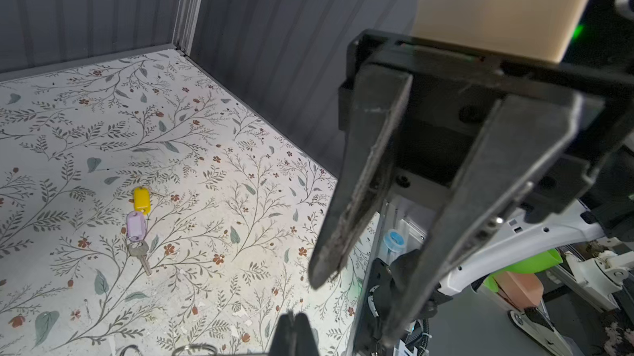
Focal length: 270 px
[request] How far are the pincers' tips from the yellow key @ (141, 197), in centimeters?
[reply] Estimated at 41.4cm.
[request] Tell me how much farther the gripper must advance to line up with the lilac key @ (135, 224). (Unit: centimeters)
[reply] 26.7cm.
[request] What lateral correction lines the TCP up with the lilac key @ (135, 224), in centimeters?
[reply] Best guess: 23.2cm left.
